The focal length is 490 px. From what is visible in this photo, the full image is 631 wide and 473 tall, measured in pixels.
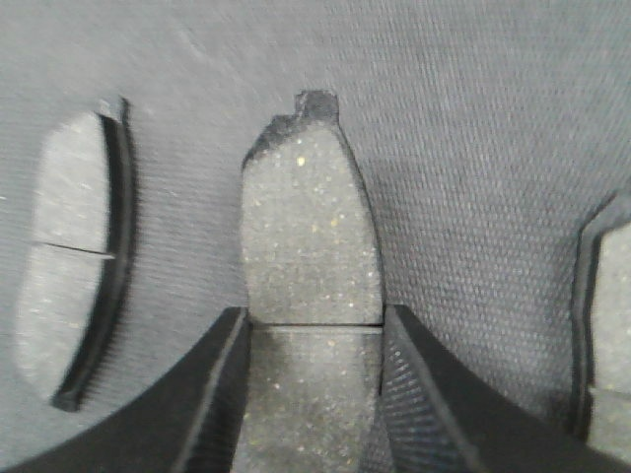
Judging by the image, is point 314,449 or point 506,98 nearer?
point 314,449

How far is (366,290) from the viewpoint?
0.112m

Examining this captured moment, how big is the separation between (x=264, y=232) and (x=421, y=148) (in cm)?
6.4

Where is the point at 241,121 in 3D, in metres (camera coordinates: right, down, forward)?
(-0.026, -0.034, 0.171)

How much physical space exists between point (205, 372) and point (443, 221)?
0.089 m

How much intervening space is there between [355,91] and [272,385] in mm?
95

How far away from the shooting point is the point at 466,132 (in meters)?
0.148

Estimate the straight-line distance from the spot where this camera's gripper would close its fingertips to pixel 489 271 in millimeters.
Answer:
57

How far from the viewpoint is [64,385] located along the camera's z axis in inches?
6.94

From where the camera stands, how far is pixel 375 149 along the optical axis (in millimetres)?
155

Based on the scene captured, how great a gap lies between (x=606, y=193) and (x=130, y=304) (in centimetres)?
15.9

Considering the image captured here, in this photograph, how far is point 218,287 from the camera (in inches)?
6.69

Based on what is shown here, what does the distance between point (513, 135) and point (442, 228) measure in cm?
3.4

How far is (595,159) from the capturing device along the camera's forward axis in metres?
0.137

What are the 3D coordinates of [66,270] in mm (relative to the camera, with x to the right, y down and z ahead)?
(-89, 18, 176)

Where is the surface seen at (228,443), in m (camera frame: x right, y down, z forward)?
(-0.017, 0.044, 0.096)

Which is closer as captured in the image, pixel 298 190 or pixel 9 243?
pixel 298 190

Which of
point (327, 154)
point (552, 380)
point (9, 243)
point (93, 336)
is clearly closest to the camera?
point (327, 154)

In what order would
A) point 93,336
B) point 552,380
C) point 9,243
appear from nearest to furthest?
point 552,380
point 93,336
point 9,243

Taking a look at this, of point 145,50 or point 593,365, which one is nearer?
point 593,365

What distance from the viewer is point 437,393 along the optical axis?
0.269ft

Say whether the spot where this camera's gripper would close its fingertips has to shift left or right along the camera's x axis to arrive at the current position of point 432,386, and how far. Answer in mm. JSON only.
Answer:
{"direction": "right", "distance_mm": 20}

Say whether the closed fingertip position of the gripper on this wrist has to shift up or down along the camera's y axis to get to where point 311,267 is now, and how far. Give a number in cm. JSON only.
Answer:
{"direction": "up", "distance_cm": 1.9}

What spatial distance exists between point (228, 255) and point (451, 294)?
7.5cm

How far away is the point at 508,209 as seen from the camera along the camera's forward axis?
14.3 centimetres

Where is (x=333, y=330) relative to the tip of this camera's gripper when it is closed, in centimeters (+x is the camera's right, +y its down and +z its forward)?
(0.4, -0.4, -0.7)

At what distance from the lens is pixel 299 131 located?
0.361 ft
